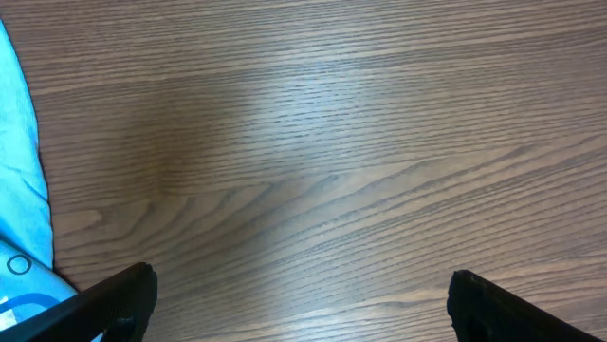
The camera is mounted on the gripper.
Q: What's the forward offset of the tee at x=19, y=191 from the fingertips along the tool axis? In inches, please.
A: 4.6 in
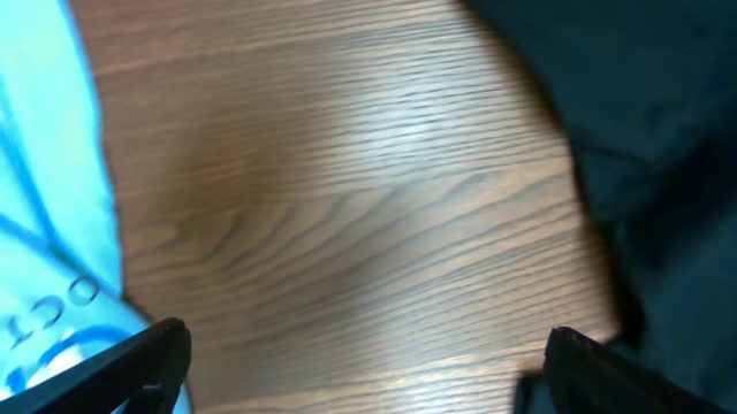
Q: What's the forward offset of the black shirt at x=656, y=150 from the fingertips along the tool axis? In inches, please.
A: 6.2 in
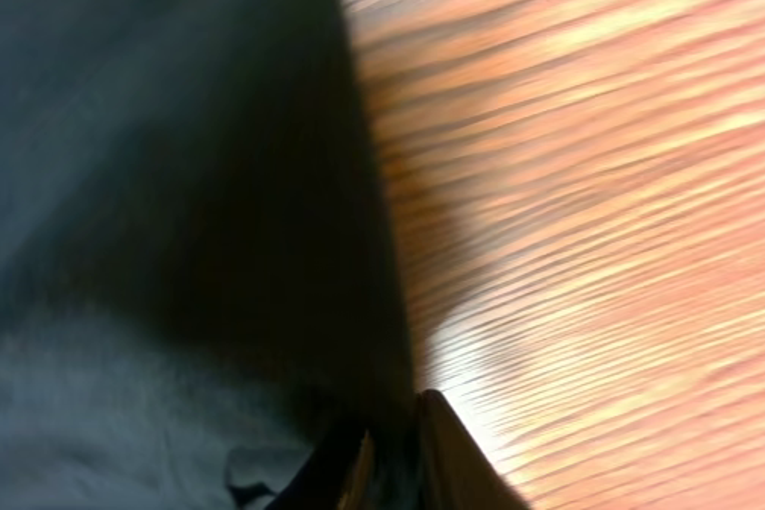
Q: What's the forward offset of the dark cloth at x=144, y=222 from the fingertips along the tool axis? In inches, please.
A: 2.8 in
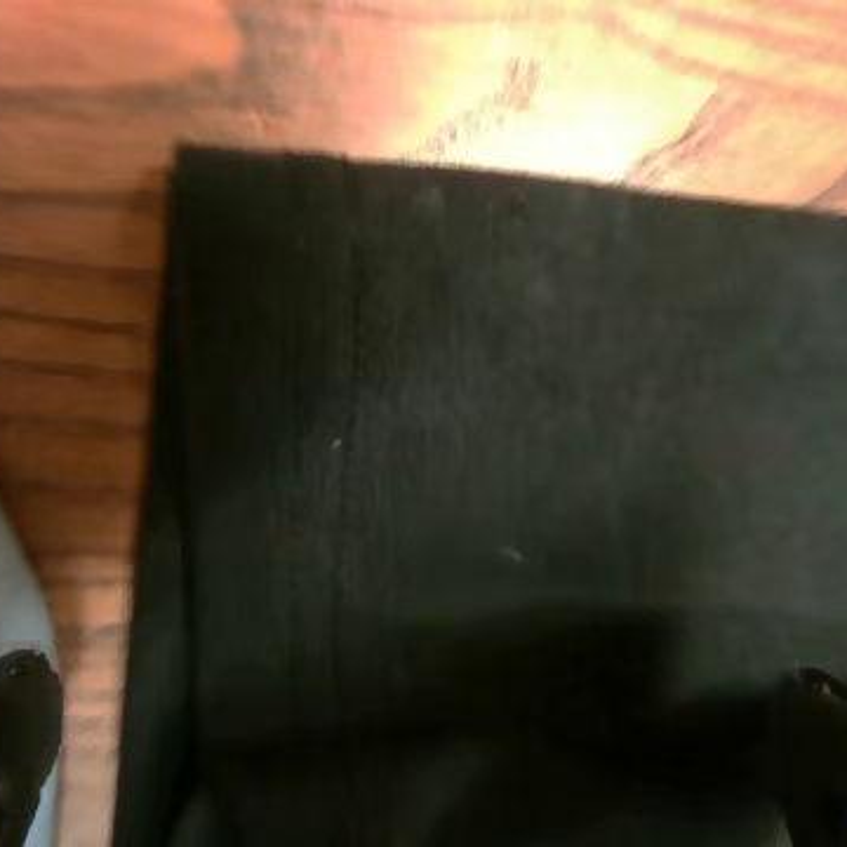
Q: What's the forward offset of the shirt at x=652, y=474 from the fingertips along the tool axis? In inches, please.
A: 1.2 in
